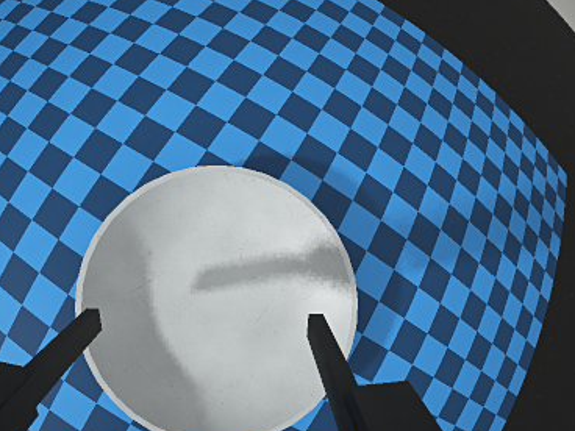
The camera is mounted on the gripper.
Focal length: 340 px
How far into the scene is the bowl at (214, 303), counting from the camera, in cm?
about 15.2 centimeters

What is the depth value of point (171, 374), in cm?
about 13.7 centimeters

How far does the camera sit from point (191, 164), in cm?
about 16.8 centimeters

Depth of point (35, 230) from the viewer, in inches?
about 5.5 inches

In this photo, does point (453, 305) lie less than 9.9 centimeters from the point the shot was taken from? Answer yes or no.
no

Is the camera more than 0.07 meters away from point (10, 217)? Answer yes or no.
yes

